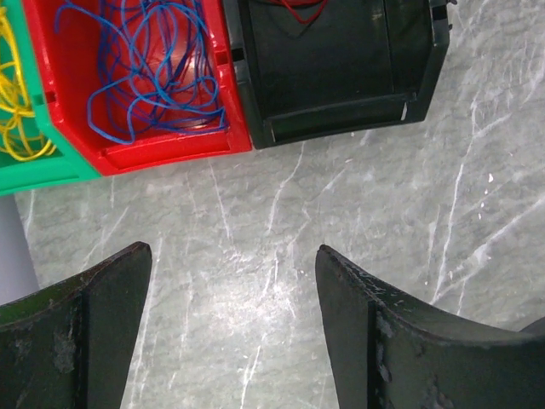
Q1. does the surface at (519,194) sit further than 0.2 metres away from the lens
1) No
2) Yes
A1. 2) Yes

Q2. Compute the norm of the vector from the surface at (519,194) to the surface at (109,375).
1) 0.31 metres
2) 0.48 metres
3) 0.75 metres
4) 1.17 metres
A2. 1) 0.31 metres

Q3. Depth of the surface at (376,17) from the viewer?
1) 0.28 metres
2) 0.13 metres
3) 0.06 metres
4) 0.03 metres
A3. 1) 0.28 metres

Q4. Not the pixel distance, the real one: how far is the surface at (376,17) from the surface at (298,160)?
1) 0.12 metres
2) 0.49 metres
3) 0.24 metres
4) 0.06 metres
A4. 1) 0.12 metres

